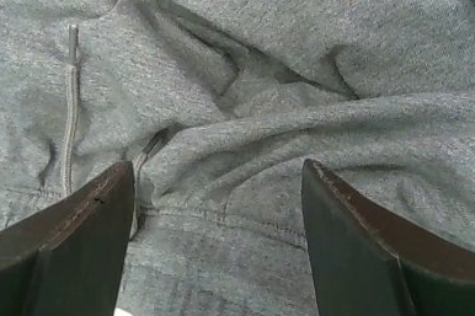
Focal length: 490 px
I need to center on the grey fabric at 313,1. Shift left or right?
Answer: right
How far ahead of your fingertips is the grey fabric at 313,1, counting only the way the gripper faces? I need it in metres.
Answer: approximately 0.069m
